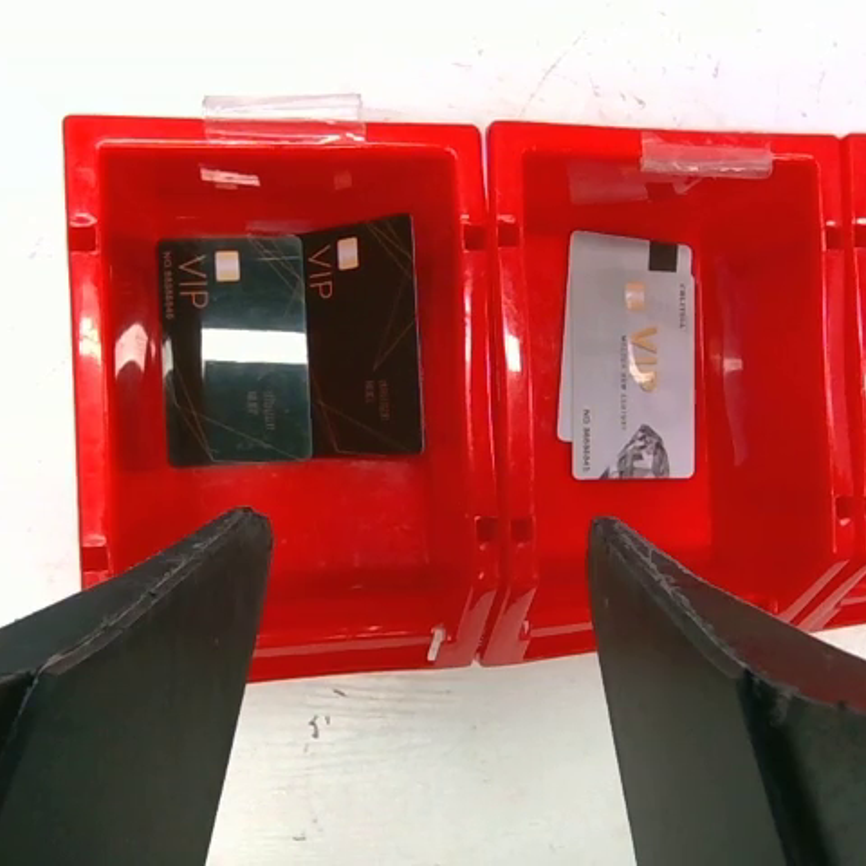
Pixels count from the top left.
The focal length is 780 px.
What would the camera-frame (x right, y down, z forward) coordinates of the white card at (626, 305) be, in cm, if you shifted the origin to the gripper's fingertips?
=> 7.9, -7.4, 17.7
